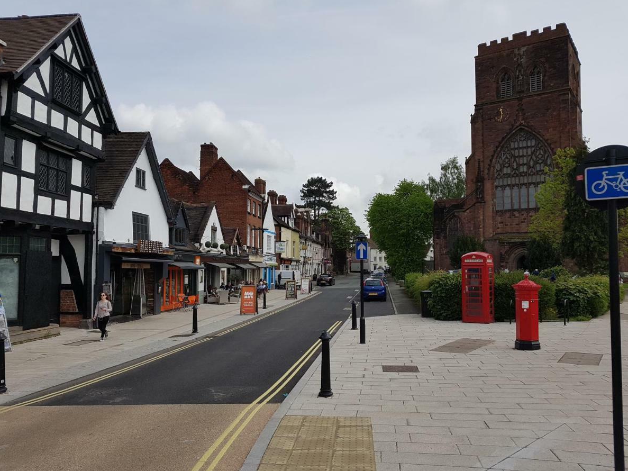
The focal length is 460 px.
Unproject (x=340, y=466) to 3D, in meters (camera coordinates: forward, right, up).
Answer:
(4.99, 0.29, -2.49)

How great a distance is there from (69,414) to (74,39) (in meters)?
15.1

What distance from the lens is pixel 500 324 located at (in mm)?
17687

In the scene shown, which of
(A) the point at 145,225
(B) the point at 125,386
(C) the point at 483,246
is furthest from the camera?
(C) the point at 483,246

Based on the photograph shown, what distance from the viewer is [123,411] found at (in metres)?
7.43

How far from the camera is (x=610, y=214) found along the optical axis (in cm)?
438

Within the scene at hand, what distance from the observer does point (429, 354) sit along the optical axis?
11.7 meters

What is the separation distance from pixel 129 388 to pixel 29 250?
9511mm

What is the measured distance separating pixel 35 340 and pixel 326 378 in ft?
39.7

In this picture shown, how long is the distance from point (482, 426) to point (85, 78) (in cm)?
1852

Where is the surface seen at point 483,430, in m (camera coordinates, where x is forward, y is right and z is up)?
(6.11, 2.23, -2.57)

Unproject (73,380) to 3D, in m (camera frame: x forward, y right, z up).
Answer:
(9.83, -5.09, -3.07)

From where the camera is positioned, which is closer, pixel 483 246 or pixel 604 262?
pixel 604 262

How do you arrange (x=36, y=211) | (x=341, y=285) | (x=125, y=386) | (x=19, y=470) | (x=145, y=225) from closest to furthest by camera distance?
(x=19, y=470) < (x=125, y=386) < (x=36, y=211) < (x=145, y=225) < (x=341, y=285)

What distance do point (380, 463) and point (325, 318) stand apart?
16.8m

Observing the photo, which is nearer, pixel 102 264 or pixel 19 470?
pixel 19 470

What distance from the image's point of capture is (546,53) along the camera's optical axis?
49044 millimetres

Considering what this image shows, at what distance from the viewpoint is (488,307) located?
18.0 meters

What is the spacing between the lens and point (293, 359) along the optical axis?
11.8 m

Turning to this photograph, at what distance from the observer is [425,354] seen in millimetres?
11804

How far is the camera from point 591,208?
104ft

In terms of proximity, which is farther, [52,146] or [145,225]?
[145,225]

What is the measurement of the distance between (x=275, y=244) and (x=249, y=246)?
9018 mm
